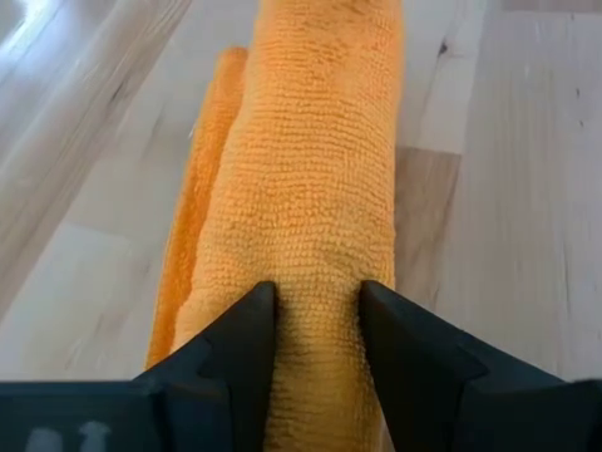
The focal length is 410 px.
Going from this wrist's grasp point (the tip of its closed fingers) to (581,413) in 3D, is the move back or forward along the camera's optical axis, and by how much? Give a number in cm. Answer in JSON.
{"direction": "back", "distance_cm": 7.1}

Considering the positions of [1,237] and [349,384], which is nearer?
[349,384]

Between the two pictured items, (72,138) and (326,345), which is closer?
(326,345)

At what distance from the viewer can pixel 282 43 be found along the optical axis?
12.8 cm

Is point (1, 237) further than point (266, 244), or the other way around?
point (1, 237)

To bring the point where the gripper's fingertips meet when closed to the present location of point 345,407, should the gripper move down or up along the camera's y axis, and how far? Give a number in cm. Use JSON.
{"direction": "down", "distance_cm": 2.2}

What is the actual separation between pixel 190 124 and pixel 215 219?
63 millimetres

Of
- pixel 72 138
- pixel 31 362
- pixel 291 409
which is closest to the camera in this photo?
pixel 291 409

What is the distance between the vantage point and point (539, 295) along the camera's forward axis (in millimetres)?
115

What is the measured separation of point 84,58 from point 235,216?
13.1cm

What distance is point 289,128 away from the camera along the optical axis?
0.383 ft

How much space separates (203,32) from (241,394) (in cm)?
16.5

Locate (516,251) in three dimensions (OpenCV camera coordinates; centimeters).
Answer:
(6.2, 0.7, 12.1)

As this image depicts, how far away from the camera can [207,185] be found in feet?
0.427

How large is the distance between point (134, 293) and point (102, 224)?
30mm

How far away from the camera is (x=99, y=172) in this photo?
0.151m

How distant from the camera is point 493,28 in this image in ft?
0.516

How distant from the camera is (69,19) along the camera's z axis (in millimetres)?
195

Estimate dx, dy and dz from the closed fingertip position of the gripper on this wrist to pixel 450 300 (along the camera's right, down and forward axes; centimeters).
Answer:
(3.8, 0.1, 0.6)

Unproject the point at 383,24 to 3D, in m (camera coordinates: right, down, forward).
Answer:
(0.026, -0.064, 0.132)

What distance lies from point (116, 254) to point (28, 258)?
34 millimetres

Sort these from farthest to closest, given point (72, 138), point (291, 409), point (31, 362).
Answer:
point (72, 138)
point (31, 362)
point (291, 409)

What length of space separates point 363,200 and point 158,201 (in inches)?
3.00

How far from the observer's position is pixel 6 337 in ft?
0.413

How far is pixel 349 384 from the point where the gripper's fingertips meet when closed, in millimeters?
23

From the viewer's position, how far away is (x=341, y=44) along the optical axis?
127 millimetres

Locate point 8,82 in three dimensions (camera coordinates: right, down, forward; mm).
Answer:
(-137, -67, 180)
